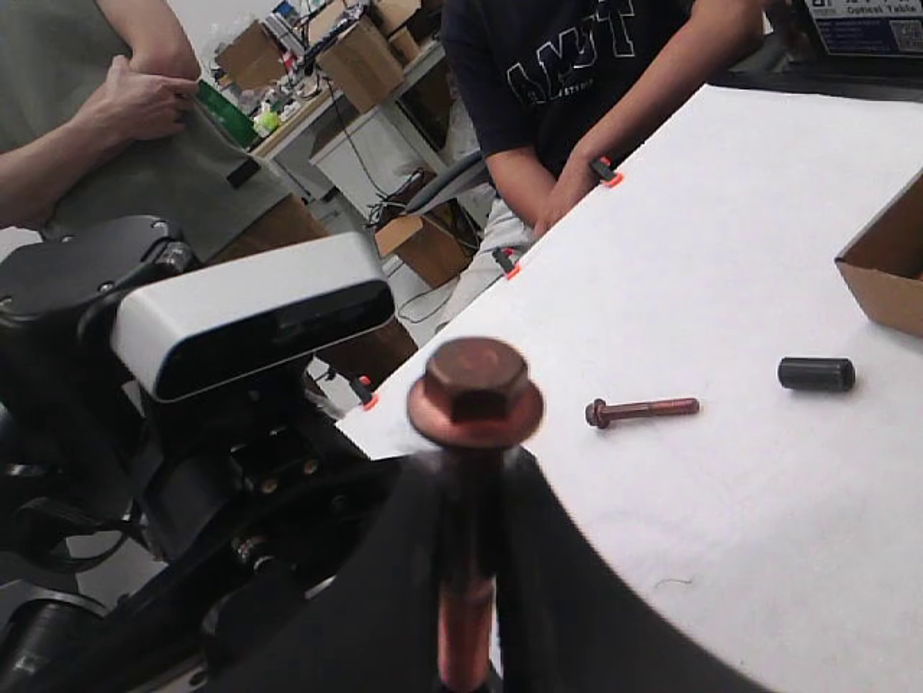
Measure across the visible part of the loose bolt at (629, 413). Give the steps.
Physical span ~ 6.7 cm
Edge pixels: (586, 414), (698, 412)
Span in the image = sqrt((698 - 586)**2 + (414 - 412)**2) = 112 px
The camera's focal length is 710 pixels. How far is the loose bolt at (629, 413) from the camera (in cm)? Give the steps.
Depth = focal length * physical span / span in the image = 710 * 6.7 / 112 = 42.5 cm
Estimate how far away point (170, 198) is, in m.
0.843
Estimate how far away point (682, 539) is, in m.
0.359
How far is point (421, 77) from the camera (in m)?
1.989
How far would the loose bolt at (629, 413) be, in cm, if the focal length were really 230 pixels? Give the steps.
Depth = focal length * physical span / span in the image = 230 * 6.7 / 112 = 13.8 cm
